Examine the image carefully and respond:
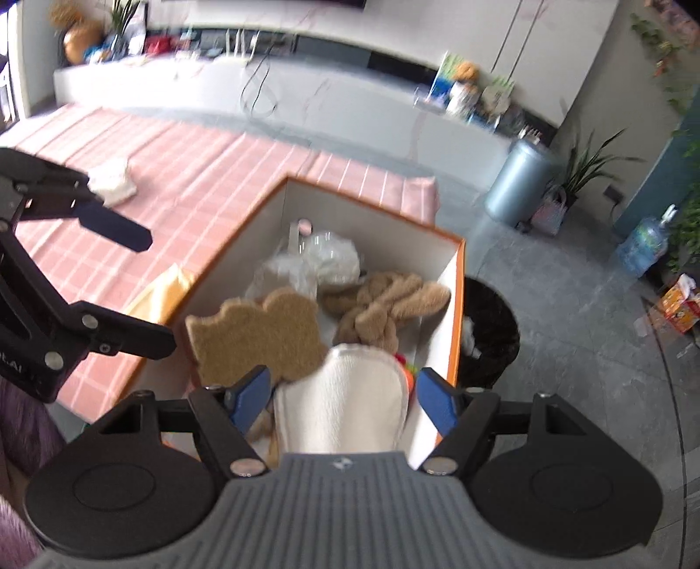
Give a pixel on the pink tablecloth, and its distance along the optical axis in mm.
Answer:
(197, 184), 465 mm

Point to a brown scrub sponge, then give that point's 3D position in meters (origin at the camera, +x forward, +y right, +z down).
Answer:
(258, 342), at (0.247, -0.068, 0.036)

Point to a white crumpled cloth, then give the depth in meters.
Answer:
[114,180], 0.403 meters

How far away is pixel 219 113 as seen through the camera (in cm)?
144.2

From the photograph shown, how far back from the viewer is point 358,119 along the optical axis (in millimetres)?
1381

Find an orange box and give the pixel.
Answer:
(457,307)

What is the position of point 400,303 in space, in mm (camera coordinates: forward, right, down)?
(318, 54, 9)

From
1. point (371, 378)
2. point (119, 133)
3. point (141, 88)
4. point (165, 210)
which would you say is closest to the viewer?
point (371, 378)

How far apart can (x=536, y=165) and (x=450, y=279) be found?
1.183m

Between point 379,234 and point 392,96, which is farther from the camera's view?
point 392,96

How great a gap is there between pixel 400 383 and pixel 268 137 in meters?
1.447

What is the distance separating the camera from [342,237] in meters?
0.371

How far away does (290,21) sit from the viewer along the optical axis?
122.6cm

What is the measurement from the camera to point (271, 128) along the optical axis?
4.753 feet

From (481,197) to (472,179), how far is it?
101 mm

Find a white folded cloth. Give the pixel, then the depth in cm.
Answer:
[350,403], 24.3 cm

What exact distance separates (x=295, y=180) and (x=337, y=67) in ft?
4.940

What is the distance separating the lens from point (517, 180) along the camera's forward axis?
123.2 cm

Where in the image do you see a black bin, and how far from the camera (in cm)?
(490, 333), 71.3 cm

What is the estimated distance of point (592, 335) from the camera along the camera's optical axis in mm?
1082

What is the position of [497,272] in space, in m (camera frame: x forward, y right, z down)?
(1.167, 0.582, -0.086)

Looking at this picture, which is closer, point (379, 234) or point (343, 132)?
point (379, 234)

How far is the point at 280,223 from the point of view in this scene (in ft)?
1.224
